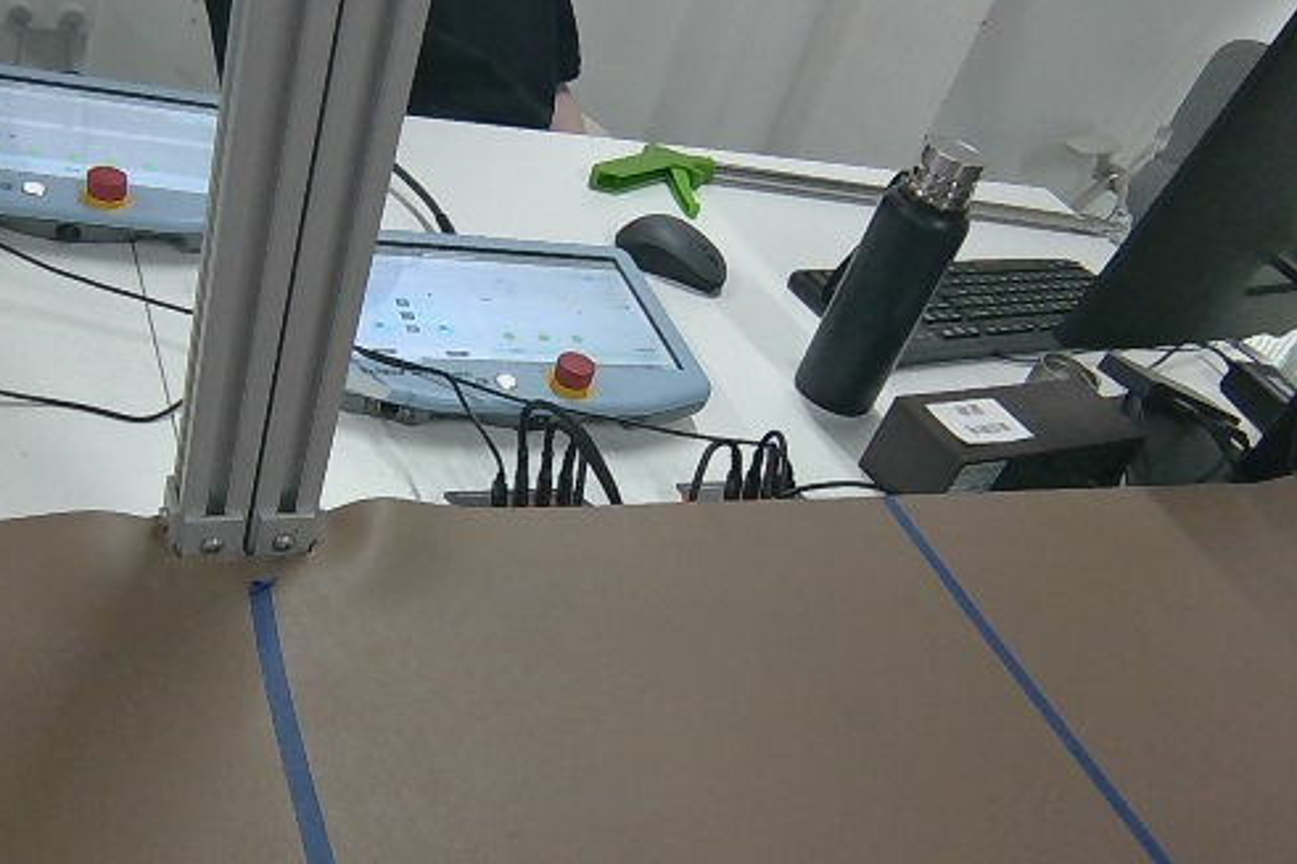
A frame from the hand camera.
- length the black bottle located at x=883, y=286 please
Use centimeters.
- About 23.0 centimeters
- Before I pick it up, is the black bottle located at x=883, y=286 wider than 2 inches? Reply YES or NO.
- YES
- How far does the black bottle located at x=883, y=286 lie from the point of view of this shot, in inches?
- About 37.8 inches
